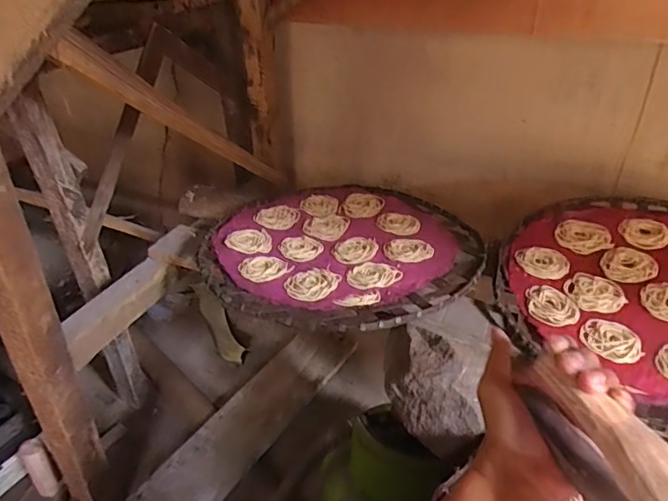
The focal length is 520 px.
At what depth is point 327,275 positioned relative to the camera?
70.8 centimetres

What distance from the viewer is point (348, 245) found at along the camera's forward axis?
2.592ft

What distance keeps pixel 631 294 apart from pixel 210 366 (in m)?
0.83

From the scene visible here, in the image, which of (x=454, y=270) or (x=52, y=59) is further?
(x=454, y=270)

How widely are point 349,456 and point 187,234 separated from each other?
18.09 inches

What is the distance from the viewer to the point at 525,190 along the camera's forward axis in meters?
1.06

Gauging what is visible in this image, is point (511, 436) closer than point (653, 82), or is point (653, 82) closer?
point (511, 436)

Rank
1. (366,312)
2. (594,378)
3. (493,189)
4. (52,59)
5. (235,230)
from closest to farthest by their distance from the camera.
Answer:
(594,378) → (52,59) → (366,312) → (235,230) → (493,189)

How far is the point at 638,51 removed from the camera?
0.86 metres

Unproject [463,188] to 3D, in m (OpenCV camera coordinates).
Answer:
(0.273, -0.131, 1.095)

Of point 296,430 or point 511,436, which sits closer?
point 511,436

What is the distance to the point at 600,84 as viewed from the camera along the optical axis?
0.91 metres

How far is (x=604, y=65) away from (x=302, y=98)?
623mm

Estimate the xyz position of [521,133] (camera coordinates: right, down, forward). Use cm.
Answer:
(35.9, -22.4, 99.7)

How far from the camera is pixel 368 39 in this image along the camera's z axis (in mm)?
1012

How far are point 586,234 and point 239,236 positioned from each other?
1.758 ft

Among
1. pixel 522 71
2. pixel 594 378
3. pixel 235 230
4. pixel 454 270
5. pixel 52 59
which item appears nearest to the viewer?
pixel 594 378

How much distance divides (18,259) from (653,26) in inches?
38.05

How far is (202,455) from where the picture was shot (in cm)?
91.2

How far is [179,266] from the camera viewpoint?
864 mm

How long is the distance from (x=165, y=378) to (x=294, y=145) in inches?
24.56

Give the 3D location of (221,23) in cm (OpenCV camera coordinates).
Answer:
(-22.0, -44.3, 101.6)

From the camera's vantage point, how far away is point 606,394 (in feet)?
1.08
